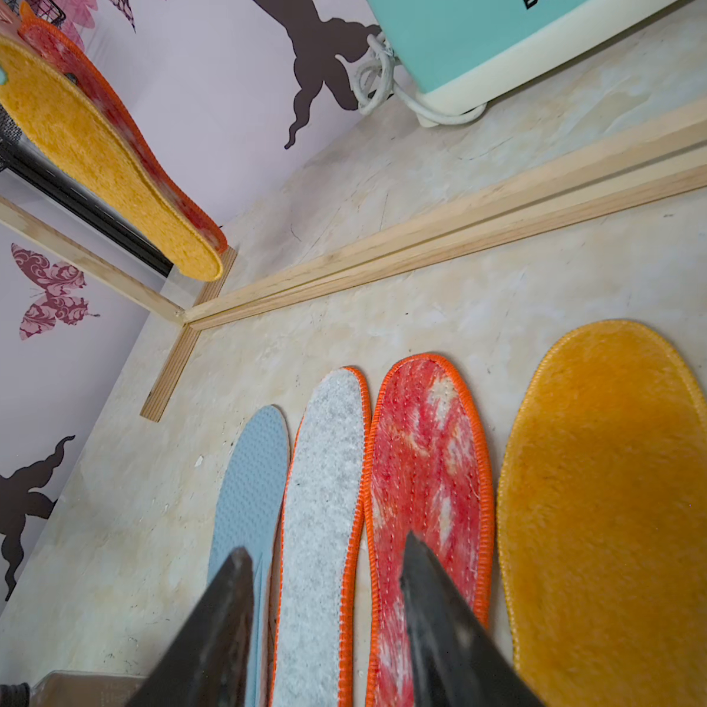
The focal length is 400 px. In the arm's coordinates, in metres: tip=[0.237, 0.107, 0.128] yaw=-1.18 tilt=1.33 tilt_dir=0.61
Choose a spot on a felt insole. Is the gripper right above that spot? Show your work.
Felt insole: at (617, 499)
Going straight down, the gripper lands at: (518, 643)
Error right in the image ≈ 0.052 m
Error up in the image ≈ 0.037 m
Image right, in the arm's axes = (cos(yaw), sin(yaw)) = (cos(-1.18), sin(-1.18)) = (0.381, -0.925)
Image up, in the arm's axes = (-sin(yaw), cos(yaw)) = (0.925, 0.381)
Move = error right × image right + error up × image up = 0.052 × (0.381, -0.925) + 0.037 × (0.925, 0.381) = (0.054, -0.034) m
New position = tip + move = (0.237, 0.107) + (0.054, -0.034) = (0.291, 0.073) m
Length of the move = √(0.054² + (-0.034)²) = 0.064 m
Lined up (within 0.02 m)? 0.064 ≥ 0.02, so no
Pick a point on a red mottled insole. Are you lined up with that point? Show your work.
Red mottled insole: at (39, 33)
Going straight down, the gripper lands at: (518, 643)
Error right in the image ≈ -0.133 m
Error up in the image ≈ 0.326 m
Image right, in the arm's axes = (cos(yaw), sin(yaw)) = (cos(-1.18), sin(-1.18)) = (0.381, -0.925)
Image up, in the arm's axes = (-sin(yaw), cos(yaw)) = (0.925, 0.381)
Move = error right × image right + error up × image up = -0.133 × (0.381, -0.925) + 0.326 × (0.925, 0.381) = (0.251, 0.247) m
New position = tip + move = (0.237, 0.107) + (0.251, 0.247) = (0.488, 0.354) m
Length of the move = √(0.251² + 0.247²) = 0.352 m
Lined up (within 0.02 m)? 0.352 ≥ 0.02, so no
